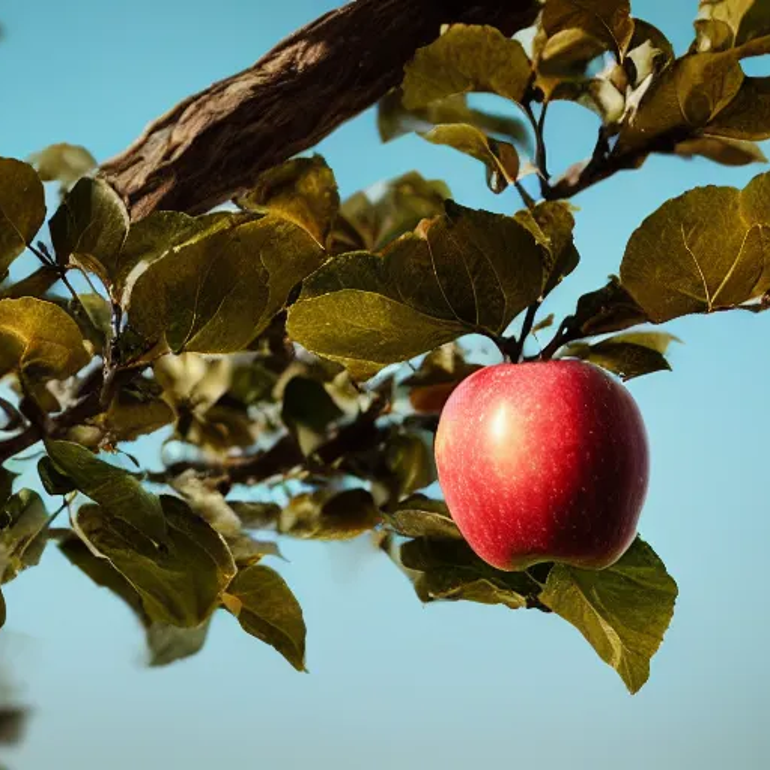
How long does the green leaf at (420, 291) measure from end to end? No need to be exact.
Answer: I'd put the green leaf at (420, 291) at 93 mm.
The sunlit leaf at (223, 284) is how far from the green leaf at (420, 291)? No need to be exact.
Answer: My estimate is 69 mm.
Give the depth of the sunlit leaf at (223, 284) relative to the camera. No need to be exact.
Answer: Roughly 591 mm.
